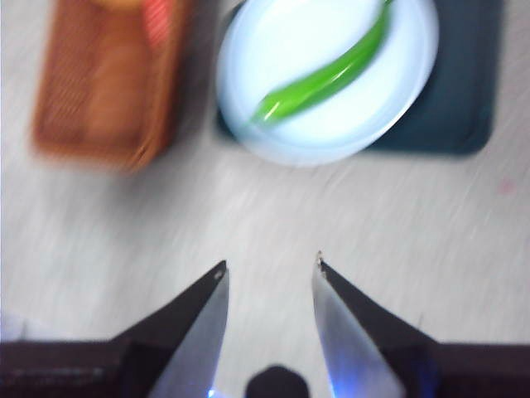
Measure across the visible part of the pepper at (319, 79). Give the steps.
Physical span ≈ 13.9 cm
Opposite edges: (266, 123), (388, 24)
Apparent span = sqrt((388 - 266)^2 + (123 - 24)^2) = 157 px
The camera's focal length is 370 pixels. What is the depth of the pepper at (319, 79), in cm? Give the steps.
Distance from the camera = focal length * physical span / apparent span = 370 * 13.9 / 157 = 32.8 cm
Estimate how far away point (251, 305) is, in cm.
37.5
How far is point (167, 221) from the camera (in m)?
0.427
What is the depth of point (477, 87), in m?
0.311
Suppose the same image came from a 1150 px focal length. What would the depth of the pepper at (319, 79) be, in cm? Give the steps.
Distance from the camera = focal length * physical span / apparent span = 1150 * 13.9 / 157 = 101.8 cm
